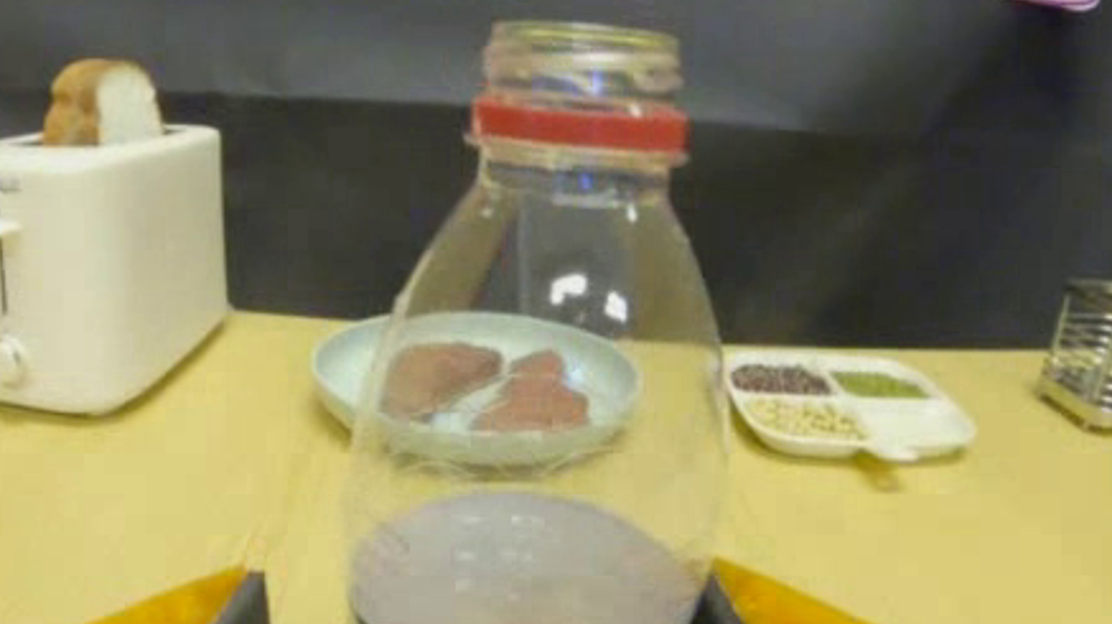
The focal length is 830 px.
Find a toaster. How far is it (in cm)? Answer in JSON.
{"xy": [82, 225], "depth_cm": 40.1}
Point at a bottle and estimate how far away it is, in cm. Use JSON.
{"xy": [535, 429], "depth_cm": 10.4}
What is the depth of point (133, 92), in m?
0.503
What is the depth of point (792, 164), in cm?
72.1
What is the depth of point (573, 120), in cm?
10.6
